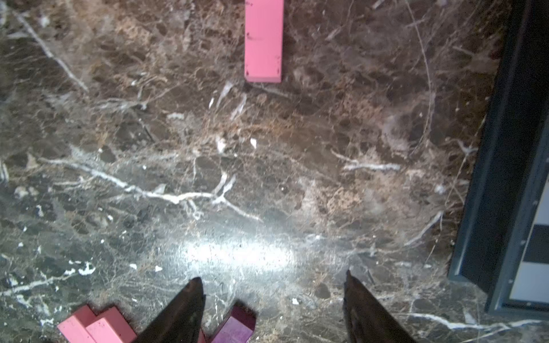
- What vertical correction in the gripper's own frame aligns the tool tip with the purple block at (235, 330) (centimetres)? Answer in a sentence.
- Move 13.2 centimetres down.
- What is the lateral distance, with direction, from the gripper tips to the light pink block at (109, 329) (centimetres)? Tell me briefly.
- 17.7 centimetres to the left, approximately.
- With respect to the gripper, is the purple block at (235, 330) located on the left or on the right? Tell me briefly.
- Left, as far as I can tell.
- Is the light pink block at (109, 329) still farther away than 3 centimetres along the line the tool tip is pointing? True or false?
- true
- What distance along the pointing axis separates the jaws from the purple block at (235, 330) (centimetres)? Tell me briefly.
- Approx. 4.8 centimetres.
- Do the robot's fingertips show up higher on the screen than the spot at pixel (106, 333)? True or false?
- True.
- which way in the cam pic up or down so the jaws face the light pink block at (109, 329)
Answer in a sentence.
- I'd say down.
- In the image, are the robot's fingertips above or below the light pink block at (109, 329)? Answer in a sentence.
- The robot's fingertips appear above the light pink block at (109, 329) in the image.
